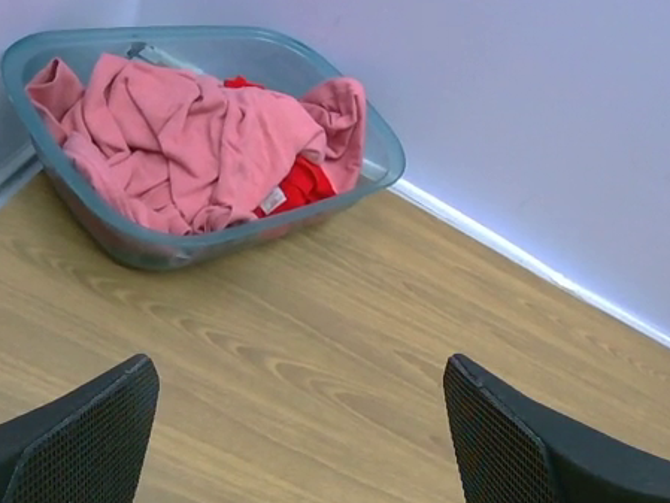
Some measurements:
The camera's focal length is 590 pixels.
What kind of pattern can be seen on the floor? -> The floor has a wood-grain pattern.
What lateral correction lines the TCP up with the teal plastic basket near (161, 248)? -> 11.1cm to the left.
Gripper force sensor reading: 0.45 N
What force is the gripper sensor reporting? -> 0.45 N
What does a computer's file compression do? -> It reduces the amount of storage space a file takes up.
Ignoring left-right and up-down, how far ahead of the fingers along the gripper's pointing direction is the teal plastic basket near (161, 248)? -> 22.2cm.
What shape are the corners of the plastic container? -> Rounded
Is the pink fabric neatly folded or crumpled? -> The pink fabric is crumpled.
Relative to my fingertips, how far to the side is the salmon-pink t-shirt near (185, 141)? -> 11.2cm to the left.
